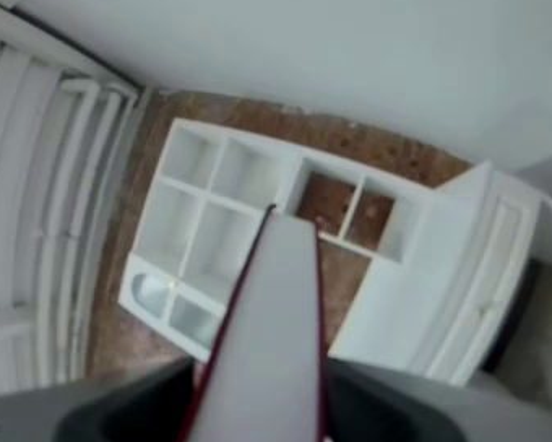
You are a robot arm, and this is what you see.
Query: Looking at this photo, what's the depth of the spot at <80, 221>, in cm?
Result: Close to 132.9 cm.
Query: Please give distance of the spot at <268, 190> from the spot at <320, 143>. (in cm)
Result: About 35.9 cm apart.
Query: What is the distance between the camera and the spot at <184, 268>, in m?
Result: It's about 1.037 m away.
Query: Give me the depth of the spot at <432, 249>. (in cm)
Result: It's 62.1 cm away.
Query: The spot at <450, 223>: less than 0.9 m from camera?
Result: yes
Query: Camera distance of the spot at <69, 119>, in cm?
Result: I'd estimate 135.2 cm.
